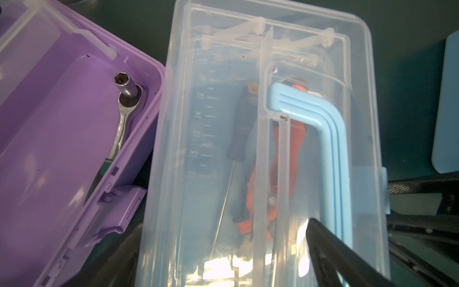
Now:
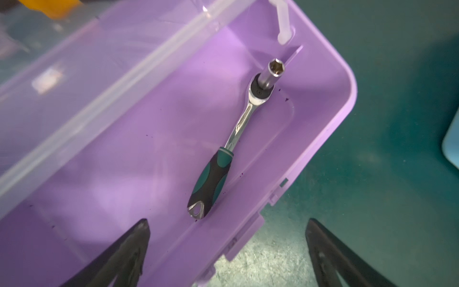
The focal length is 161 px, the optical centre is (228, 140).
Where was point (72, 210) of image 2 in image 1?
out of view
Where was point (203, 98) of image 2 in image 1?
[84, 122]
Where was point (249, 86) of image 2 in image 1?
[118, 99]
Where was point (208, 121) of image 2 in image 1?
[93, 140]
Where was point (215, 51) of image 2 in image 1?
[86, 79]
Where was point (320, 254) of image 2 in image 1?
on the gripper
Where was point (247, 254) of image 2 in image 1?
hidden
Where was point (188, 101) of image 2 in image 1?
[70, 128]
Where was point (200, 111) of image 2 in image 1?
[84, 134]
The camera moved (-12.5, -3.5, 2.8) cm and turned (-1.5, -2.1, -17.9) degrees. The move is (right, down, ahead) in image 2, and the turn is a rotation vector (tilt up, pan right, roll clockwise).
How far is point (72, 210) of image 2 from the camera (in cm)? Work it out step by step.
Match in image 1: out of view, so can't triangulate
Depth by eye ~ 14.8 cm
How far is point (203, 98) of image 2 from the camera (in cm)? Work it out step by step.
Match in image 1: (84, 122)
Lens distortion: small
Without the rotation = (84, 122) rotated by (1.5, 2.1, 17.9) degrees = (106, 77)
Disparity in x = 106 - 203 = -97 px
Pixels from centre = 106 - 228 = -122 px
Depth = (focal length * move right - pixels from centre * move ahead) / disparity = (161 * (-12.5) - (-122) * 2.8) / (-97) = (-2012.5 - (-341.6)) / (-97) = -1670.9 / (-97) = 17.2 cm
